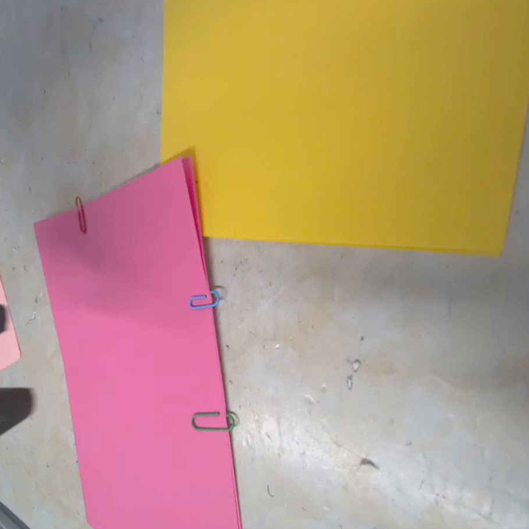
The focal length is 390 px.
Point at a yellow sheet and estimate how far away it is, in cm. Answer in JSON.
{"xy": [350, 65], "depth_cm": 13.7}
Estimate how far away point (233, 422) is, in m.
0.191
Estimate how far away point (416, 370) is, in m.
0.137
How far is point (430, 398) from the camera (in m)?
0.135
